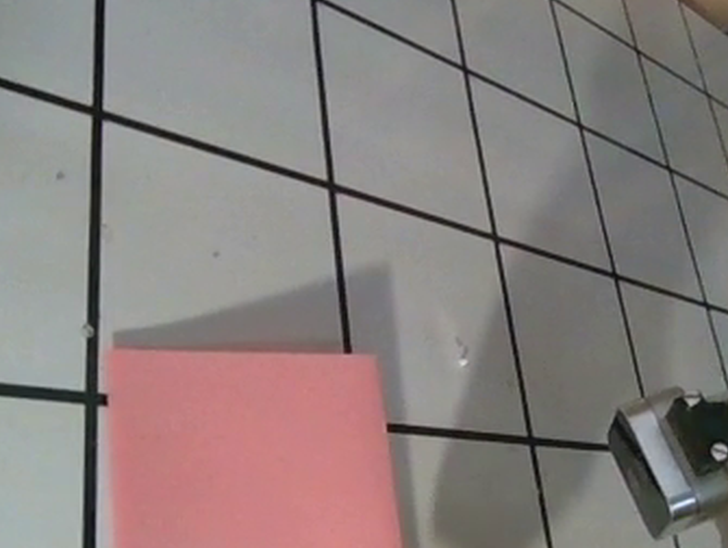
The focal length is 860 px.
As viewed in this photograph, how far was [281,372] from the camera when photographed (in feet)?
0.983

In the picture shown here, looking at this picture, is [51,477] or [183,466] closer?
[51,477]

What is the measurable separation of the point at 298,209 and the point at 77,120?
8.9 centimetres

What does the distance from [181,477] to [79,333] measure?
0.174 ft

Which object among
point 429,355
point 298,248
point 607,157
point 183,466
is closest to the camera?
point 183,466

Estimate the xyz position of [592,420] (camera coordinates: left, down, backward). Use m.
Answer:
(-0.110, 0.071, -0.410)

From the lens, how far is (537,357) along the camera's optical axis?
401 millimetres

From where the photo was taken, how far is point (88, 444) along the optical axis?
24.7 cm

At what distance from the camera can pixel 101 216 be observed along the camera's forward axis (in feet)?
0.916

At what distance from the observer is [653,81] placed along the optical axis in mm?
618

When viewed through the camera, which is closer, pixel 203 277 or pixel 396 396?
pixel 203 277

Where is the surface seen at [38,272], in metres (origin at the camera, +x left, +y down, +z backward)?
(0.097, 0.000, -0.258)

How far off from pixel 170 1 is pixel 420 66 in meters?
0.139

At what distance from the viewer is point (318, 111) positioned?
36.7cm

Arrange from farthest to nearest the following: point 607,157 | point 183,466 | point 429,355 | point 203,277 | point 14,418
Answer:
point 607,157, point 429,355, point 203,277, point 183,466, point 14,418

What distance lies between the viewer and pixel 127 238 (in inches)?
11.13

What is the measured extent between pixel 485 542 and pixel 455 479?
0.027 m

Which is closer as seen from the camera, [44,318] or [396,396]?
[44,318]

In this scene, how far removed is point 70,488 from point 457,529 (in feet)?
0.496

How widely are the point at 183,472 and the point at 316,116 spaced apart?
167 mm

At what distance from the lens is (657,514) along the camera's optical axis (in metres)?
0.275

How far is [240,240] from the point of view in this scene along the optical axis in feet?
1.027

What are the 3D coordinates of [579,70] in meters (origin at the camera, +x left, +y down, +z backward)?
(-0.136, -0.129, -0.543)
